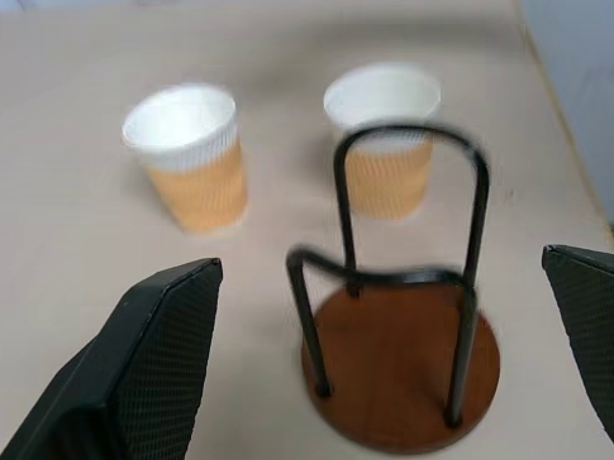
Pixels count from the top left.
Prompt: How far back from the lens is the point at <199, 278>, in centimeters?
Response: 9.2 cm

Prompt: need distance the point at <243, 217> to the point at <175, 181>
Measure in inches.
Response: 2.3 in

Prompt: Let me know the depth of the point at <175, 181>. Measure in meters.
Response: 0.318 m

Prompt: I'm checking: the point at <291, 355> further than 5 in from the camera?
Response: yes

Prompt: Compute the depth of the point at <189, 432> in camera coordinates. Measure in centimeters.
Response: 8.5 cm

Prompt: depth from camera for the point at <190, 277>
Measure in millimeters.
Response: 89 mm

